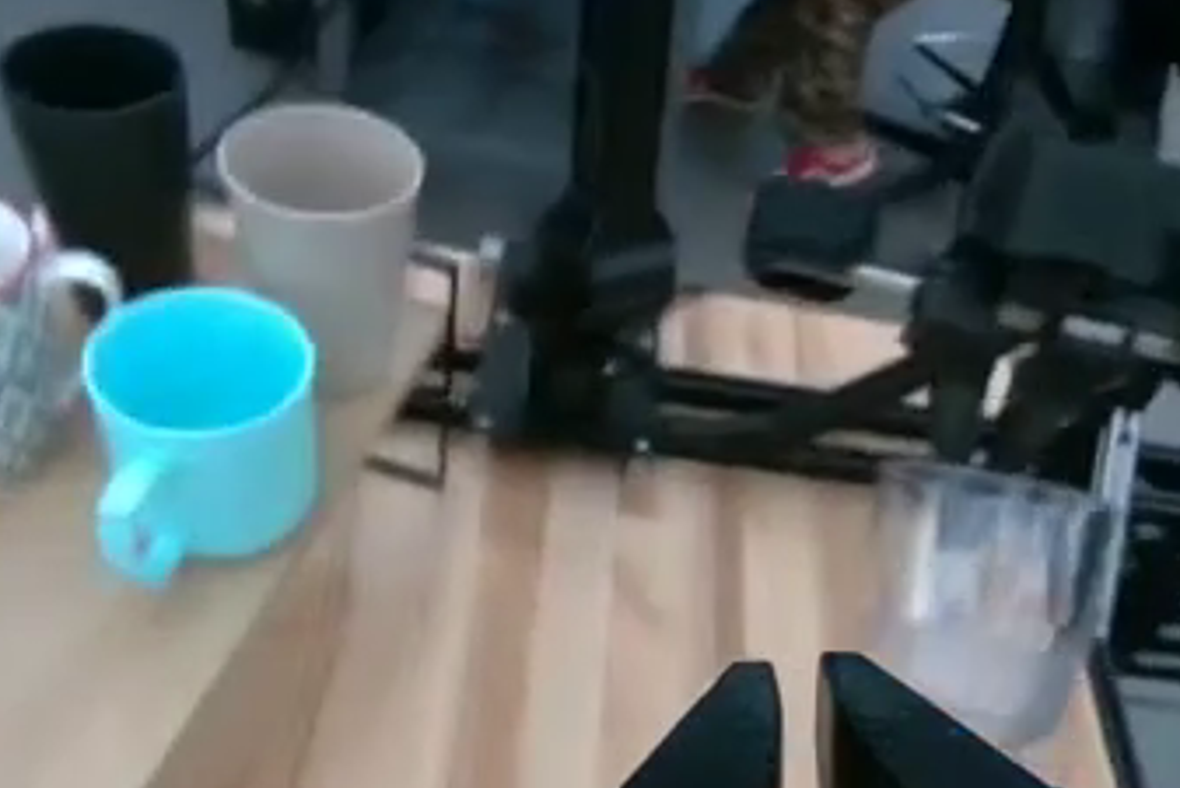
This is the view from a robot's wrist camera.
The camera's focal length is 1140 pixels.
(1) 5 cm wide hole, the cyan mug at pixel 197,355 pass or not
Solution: No.
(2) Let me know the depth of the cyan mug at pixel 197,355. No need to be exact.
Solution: 49 cm.
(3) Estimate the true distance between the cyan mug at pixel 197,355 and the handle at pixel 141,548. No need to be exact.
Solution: 9 cm.
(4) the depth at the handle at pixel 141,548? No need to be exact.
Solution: 44 cm.
